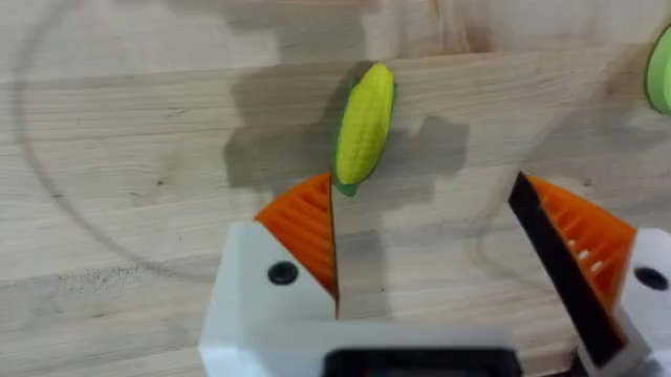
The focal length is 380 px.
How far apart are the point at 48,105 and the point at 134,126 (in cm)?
4.2

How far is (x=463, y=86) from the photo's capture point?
0.830 ft

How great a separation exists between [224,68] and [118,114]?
64mm

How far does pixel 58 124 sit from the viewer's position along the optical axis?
20.6cm

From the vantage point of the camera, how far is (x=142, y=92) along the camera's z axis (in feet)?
0.691

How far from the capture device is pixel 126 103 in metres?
0.210

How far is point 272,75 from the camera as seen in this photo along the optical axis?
8.75 inches

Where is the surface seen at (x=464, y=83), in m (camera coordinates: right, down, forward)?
(0.088, -0.072, 0.252)

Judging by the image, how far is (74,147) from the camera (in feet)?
0.694

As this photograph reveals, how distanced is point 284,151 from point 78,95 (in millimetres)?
115

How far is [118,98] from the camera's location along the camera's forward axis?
0.686 feet

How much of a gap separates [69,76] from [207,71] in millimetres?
70

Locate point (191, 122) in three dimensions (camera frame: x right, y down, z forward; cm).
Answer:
(-8.2, -4.1, 22.1)

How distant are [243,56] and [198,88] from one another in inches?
1.24

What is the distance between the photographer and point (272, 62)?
0.723ft

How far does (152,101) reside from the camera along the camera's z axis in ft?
0.699

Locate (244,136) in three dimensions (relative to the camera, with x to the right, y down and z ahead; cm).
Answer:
(-5.3, -3.4, 23.0)
